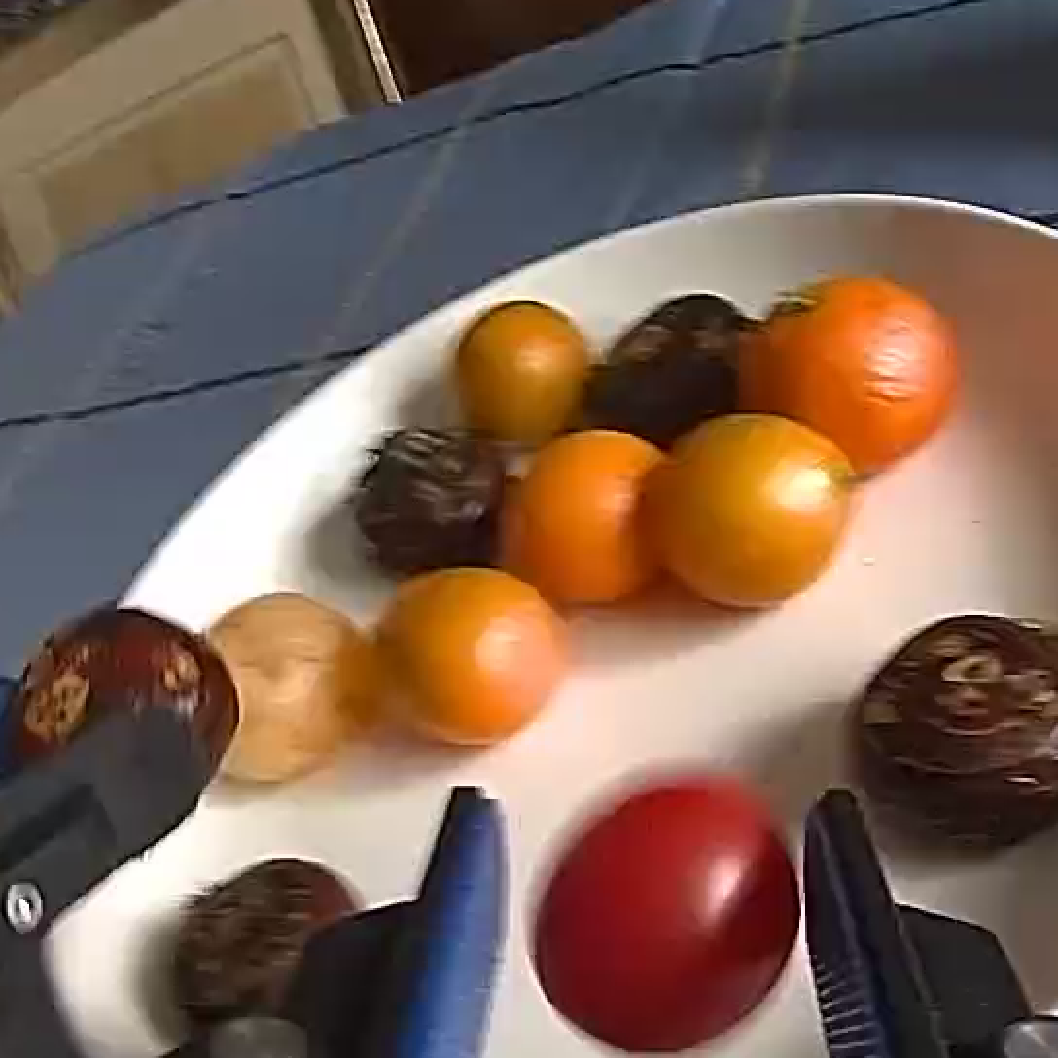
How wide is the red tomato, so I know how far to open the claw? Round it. approximately 3 centimeters
